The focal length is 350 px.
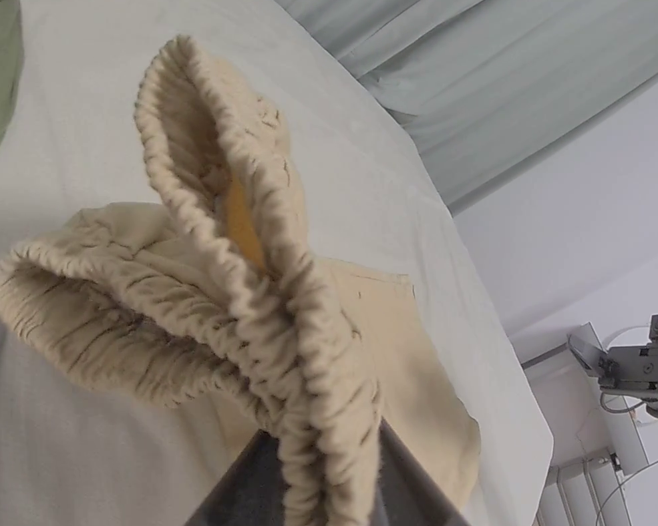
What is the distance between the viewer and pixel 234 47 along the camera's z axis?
0.439 m

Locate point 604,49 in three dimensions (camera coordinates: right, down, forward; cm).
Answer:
(140.8, -103.2, 126.9)

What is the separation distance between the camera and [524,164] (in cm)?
197.7

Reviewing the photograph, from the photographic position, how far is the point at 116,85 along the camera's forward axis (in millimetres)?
223

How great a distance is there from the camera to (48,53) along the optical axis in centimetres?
17.7

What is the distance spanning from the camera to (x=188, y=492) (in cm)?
15.0

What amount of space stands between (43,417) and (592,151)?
8.121 feet

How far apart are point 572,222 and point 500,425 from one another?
174.6 cm

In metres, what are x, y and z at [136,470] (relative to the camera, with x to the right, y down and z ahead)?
(-0.088, 0.099, 0.136)

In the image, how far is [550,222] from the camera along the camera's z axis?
188.4 cm

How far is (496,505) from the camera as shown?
42.3 centimetres

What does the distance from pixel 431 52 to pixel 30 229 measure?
4.768 feet

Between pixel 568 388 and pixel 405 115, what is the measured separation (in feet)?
7.261

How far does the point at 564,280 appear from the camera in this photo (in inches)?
72.26

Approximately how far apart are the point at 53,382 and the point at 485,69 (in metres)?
1.692

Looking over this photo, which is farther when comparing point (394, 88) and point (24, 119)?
point (394, 88)

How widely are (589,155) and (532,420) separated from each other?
5.674 ft

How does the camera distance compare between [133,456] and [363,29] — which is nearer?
[133,456]

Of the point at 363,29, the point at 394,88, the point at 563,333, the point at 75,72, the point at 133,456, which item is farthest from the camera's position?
the point at 563,333

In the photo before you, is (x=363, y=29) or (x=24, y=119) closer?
(x=24, y=119)

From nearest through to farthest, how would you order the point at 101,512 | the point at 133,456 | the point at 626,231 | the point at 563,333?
the point at 101,512, the point at 133,456, the point at 626,231, the point at 563,333

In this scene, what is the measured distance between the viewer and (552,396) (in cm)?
222.4

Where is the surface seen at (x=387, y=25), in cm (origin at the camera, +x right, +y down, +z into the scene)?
(21.6, -84.8, 106.7)
